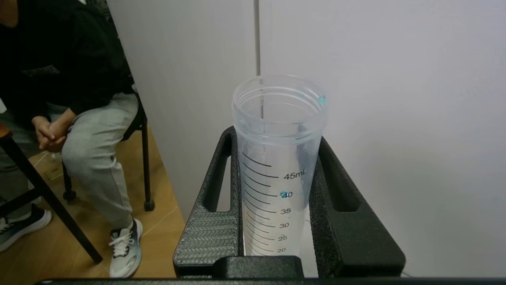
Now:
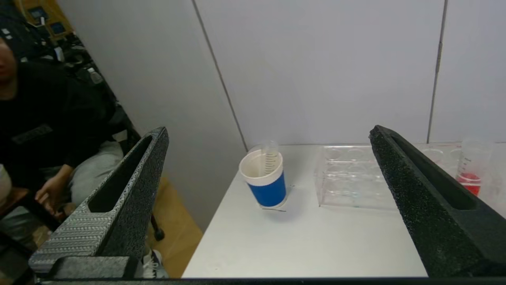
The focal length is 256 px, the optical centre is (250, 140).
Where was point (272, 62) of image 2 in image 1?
[341, 121]
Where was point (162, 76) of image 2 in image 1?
[182, 66]
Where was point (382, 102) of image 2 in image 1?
out of view
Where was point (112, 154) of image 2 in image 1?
[123, 110]
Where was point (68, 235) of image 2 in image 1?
on the gripper
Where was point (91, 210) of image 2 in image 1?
on the gripper
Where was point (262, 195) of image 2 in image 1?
out of view
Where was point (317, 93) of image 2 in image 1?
[393, 193]
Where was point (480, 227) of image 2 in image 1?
on the gripper
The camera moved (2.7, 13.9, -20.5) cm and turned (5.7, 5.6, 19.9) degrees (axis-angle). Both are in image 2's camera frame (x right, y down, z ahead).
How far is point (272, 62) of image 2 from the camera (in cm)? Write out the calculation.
Same point in image 1: (341, 121)
Lens distortion: small
Without the rotation = (341, 121) rotated by (-5.7, -5.6, -19.9) degrees = (306, 122)
Parallax in y = 122 - 62 = 60 px
Pixels from centre = 122 - 140 = -18 px
Depth = (focal length * move down - pixels from centre * move ahead) / parallax = (256 * 13.9 - (-18) * (-20.5)) / 60 = (3558.4 - 369) / 60 = 3189.4 / 60 = 53.2 cm
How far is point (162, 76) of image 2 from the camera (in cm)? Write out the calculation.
Same point in image 1: (182, 66)
Lens distortion: small
Without the rotation = (182, 66) rotated by (-5.7, -5.6, -19.9) degrees = (139, 122)
Parallax in y = 122 - 76 = 46 px
Pixels from centre = 122 - 140 = -18 px
Depth = (focal length * move down - pixels from centre * move ahead) / parallax = (256 * 13.9 - (-18) * (-20.5)) / 46 = (3558.4 - 369) / 46 = 3189.4 / 46 = 69.3 cm
